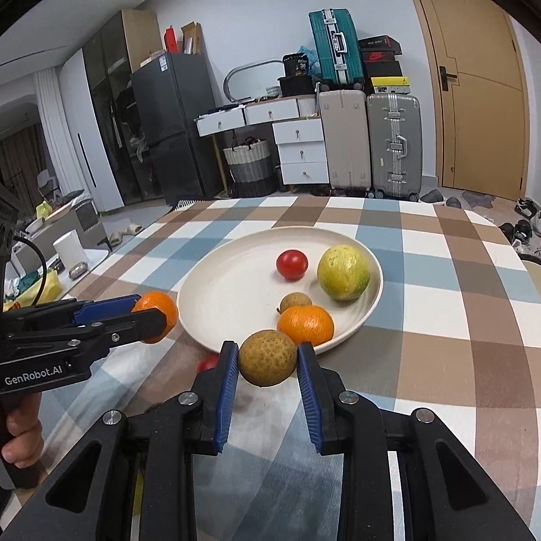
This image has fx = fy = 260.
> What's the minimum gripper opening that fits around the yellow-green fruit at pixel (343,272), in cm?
About 4.8cm
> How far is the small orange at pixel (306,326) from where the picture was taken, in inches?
About 6.6in
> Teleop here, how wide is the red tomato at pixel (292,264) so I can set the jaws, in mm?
About 32mm
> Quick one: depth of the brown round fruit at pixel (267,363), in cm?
About 10.3cm
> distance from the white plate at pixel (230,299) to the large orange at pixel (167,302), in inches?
About 3.8in
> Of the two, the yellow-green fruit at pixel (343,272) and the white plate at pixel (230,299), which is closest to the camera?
The yellow-green fruit
